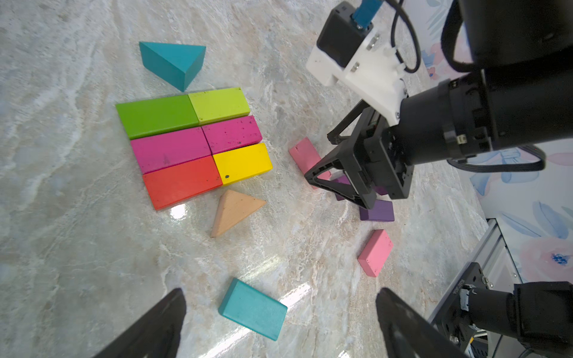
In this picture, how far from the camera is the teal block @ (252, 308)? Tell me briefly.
It's about 7.3 inches away.
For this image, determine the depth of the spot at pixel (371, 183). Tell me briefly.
That's 7.1 inches.
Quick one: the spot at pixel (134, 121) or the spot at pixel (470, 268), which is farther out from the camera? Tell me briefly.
That's the spot at pixel (470, 268).
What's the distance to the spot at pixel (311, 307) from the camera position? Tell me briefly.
The depth is 9.0 inches.
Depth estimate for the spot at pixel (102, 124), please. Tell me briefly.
Looks like 6.8 inches.
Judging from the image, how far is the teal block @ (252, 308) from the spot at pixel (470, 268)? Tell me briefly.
Just about 18.7 inches.
